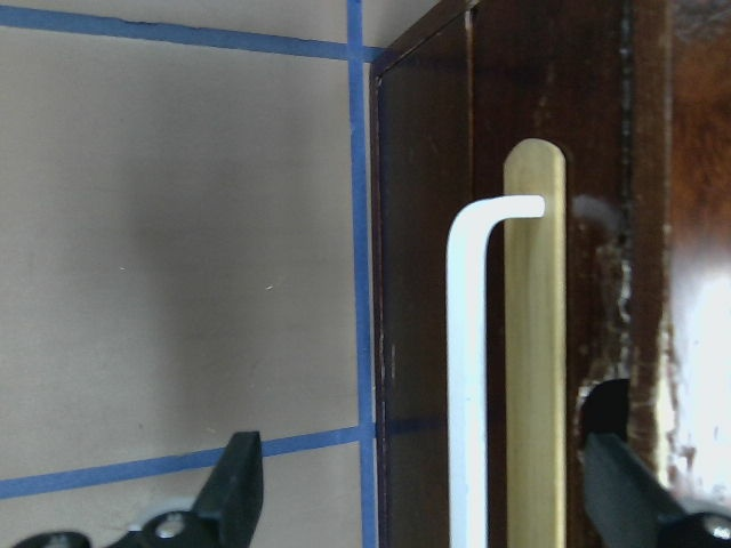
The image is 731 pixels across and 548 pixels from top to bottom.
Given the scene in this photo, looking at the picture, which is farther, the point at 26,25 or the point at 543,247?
the point at 26,25

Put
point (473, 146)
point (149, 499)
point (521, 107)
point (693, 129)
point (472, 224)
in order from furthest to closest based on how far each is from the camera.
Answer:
point (149, 499), point (473, 146), point (521, 107), point (472, 224), point (693, 129)

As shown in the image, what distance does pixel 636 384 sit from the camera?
148 mm

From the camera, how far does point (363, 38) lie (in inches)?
12.94

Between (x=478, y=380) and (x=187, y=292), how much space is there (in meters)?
0.190

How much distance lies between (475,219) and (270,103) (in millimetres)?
189

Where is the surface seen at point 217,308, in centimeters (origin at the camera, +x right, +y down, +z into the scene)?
(-8.8, 2.1, 30.4)

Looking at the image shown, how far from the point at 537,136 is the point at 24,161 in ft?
0.816

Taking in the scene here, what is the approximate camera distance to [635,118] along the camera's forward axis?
0.476 feet

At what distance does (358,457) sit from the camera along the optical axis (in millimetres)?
340

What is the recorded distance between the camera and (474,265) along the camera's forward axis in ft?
0.550

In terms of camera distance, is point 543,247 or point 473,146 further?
point 473,146

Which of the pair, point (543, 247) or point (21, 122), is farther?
point (21, 122)

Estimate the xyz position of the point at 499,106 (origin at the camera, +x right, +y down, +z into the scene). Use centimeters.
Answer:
(5.0, -6.4, 20.4)

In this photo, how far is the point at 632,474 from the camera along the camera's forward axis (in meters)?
0.121

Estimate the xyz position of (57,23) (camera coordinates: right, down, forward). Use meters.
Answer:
(-0.160, -0.128, 0.269)

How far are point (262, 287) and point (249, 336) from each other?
30 mm

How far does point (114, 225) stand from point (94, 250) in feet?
0.055

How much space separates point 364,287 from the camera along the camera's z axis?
13.20 inches

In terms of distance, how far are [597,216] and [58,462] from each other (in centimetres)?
28.8

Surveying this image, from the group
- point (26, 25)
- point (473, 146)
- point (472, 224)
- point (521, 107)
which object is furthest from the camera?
point (26, 25)

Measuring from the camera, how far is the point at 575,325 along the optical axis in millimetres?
170

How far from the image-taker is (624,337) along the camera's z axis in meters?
0.153
